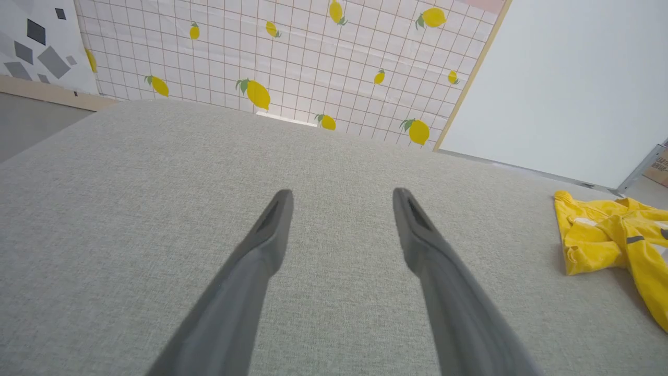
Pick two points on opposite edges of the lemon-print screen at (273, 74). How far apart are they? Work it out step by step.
Actual size ≈ 125.5 cm
Opposite edges: (96, 74), (470, 74)
Apparent size = 470 - 96 = 374 px
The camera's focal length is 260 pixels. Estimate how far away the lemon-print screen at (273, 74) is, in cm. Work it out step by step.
Distance from the camera = focal length · actual size / apparent size = 260 · 125.5 / 374 = 87.2 cm
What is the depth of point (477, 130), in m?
1.11
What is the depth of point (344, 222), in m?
0.24
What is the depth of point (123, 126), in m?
0.31
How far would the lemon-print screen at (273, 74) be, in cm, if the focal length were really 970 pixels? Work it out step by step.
Distance from the camera = focal length · actual size / apparent size = 970 · 125.5 / 374 = 325.5 cm
